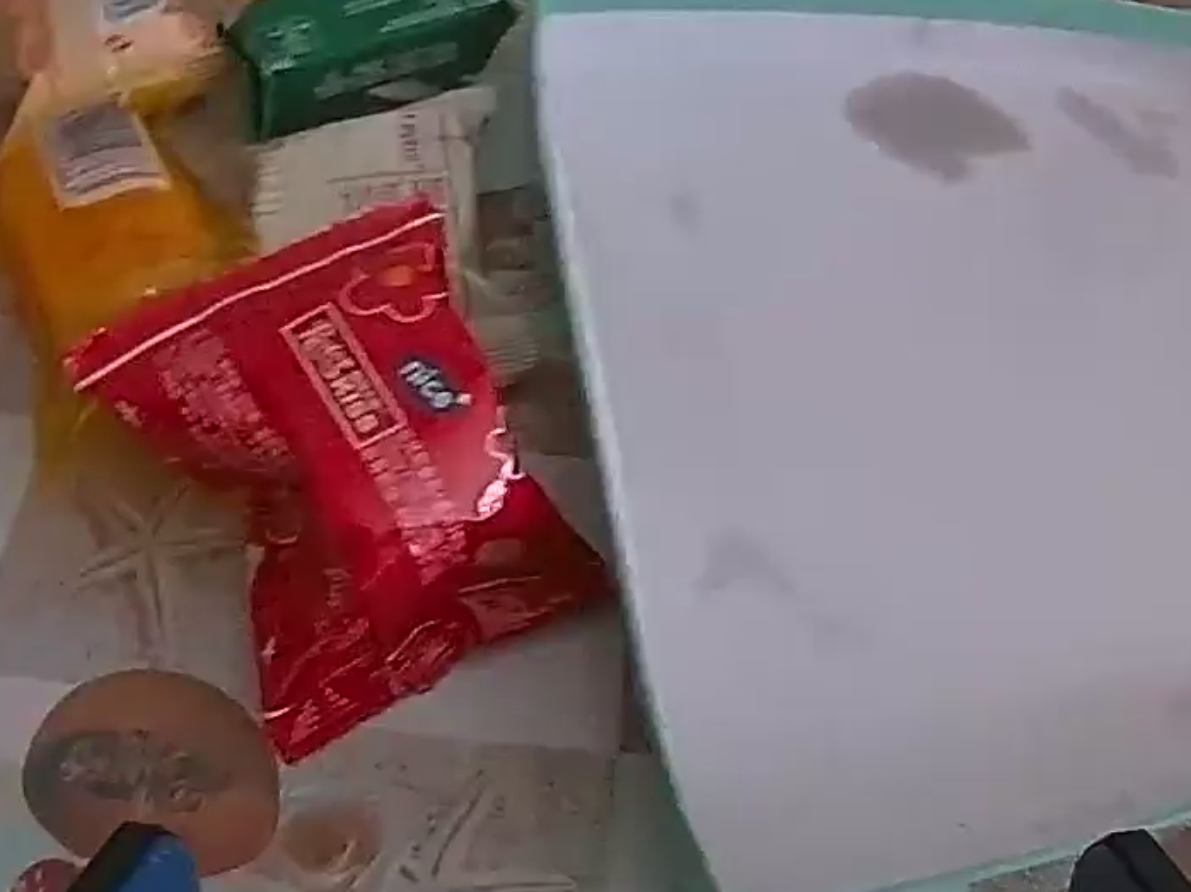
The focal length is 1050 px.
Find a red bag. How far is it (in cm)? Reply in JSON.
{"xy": [326, 381], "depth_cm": 16.9}
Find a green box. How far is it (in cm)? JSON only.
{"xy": [401, 28], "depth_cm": 24.3}
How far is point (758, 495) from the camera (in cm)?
21.4
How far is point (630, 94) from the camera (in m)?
0.267
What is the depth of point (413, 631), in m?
0.184
